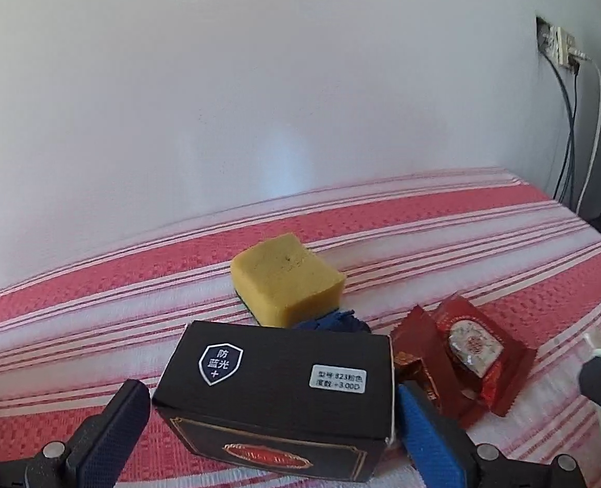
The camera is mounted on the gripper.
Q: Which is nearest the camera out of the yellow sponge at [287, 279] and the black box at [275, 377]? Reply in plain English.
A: Of the yellow sponge at [287, 279] and the black box at [275, 377], the lower depth value goes to the black box.
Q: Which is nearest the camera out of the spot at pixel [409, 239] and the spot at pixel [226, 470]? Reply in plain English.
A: Of the spot at pixel [409, 239] and the spot at pixel [226, 470], the lower depth value goes to the spot at pixel [226, 470].
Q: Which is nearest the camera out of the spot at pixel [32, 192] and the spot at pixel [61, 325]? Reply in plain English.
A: Of the spot at pixel [32, 192] and the spot at pixel [61, 325], the lower depth value goes to the spot at pixel [61, 325].
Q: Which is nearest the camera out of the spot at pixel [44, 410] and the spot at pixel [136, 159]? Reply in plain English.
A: Of the spot at pixel [44, 410] and the spot at pixel [136, 159], the lower depth value goes to the spot at pixel [44, 410].
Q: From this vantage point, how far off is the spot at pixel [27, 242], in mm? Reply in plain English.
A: The image puts the spot at pixel [27, 242] at a depth of 263 mm.
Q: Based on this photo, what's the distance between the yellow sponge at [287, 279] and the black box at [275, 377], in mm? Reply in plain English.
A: The distance separating the yellow sponge at [287, 279] and the black box at [275, 377] is roughly 89 mm.
